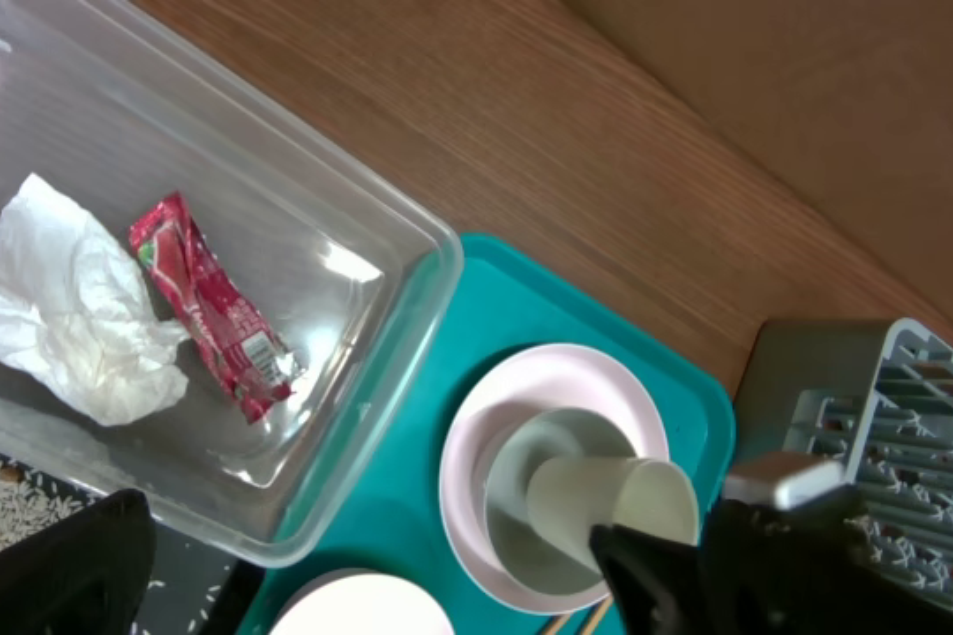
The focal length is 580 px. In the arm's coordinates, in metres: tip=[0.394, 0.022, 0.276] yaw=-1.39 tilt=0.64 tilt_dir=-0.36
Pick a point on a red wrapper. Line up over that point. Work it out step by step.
Red wrapper: pixel (246, 355)
Going straight down, the gripper lands at: (274, 413)
Error right in the image ~ -0.014 m
Error up in the image ~ 0.031 m
Image right, in the arm's axes = (cos(yaw), sin(yaw)) = (cos(-1.39), sin(-1.39)) = (0.180, -0.984)
Image up, in the arm's axes = (-sin(yaw), cos(yaw)) = (0.984, 0.180)
Move = error right * image right + error up * image up = -0.014 * (0.180, -0.984) + 0.031 * (0.984, 0.180) = (0.028, 0.019) m
Goal = tip + move = (0.394, 0.022) + (0.028, 0.019) = (0.422, 0.041) m
Length of the move = sqrt(0.028**2 + 0.019**2) = 0.034 m
Lined up before moving (within 0.02 m)? 0.034 >= 0.02, so no
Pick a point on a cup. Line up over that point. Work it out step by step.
Cup: pixel (599, 491)
Going straight down, the gripper lands at: (274, 413)
Error right in the image ~ 0.176 m
Error up in the image ~ -0.043 m
Image right, in the arm's axes = (cos(yaw), sin(yaw)) = (cos(-1.39), sin(-1.39)) = (0.180, -0.984)
Image up, in the arm's axes = (-sin(yaw), cos(yaw)) = (0.984, 0.180)
Move = error right * image right + error up * image up = 0.176 * (0.180, -0.984) + (-0.043) * (0.984, 0.180) = (-0.011, -0.181) m
Goal = tip + move = (0.394, 0.022) + (-0.011, -0.181) = (0.383, -0.159) m
Length of the move = sqrt((-0.011)**2 + (-0.181)**2) = 0.181 m
Lined up before moving (within 0.02 m)? 0.181 >= 0.02, so no
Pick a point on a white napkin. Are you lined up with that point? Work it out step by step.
White napkin: pixel (53, 311)
Going straight down, the gripper lands at: (274, 413)
Error right in the image ~ -0.109 m
Error up in the image ~ 0.051 m
Image right, in the arm's axes = (cos(yaw), sin(yaw)) = (cos(-1.39), sin(-1.39)) = (0.180, -0.984)
Image up, in the arm's axes = (-sin(yaw), cos(yaw)) = (0.984, 0.180)
Move = error right * image right + error up * image up = -0.109 * (0.180, -0.984) + 0.051 * (0.984, 0.180) = (0.031, 0.116) m
Goal = tip + move = (0.394, 0.022) + (0.031, 0.116) = (0.425, 0.138) m
Length of the move = sqrt(0.031**2 + 0.116**2) = 0.120 m
Lined up (within 0.02 m)? 0.120 >= 0.02, so no
